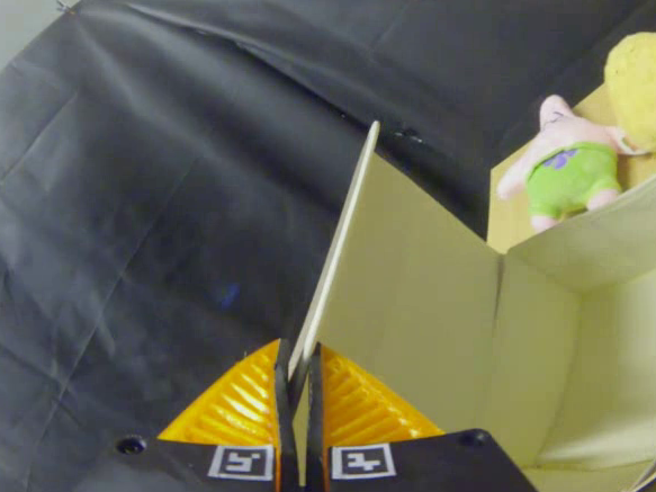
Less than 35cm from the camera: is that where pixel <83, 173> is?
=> no
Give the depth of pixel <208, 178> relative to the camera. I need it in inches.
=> The camera is 28.8in from pixel <208, 178>.
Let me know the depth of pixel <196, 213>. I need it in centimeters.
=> Somewhere near 71.0cm.
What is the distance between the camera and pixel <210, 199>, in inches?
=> That's 28.5in.
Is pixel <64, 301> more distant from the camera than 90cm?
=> no
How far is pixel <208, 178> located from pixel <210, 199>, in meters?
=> The distance is about 0.055m.
